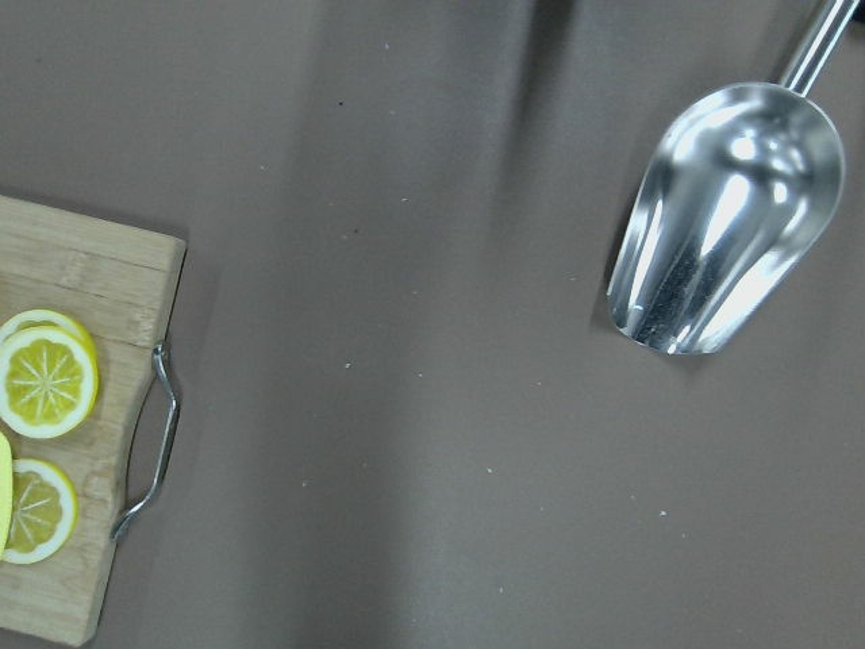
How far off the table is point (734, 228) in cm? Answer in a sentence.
It's 2.6 centimetres up.
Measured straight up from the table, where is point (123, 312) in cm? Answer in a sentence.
Its height is 1.7 centimetres.
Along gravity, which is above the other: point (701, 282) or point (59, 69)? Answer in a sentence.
Point (701, 282) is higher.
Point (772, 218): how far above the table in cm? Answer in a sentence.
Its height is 3.0 centimetres.
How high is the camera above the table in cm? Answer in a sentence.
It's 36.7 centimetres up.
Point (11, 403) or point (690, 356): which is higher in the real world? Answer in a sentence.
Point (11, 403) is higher.
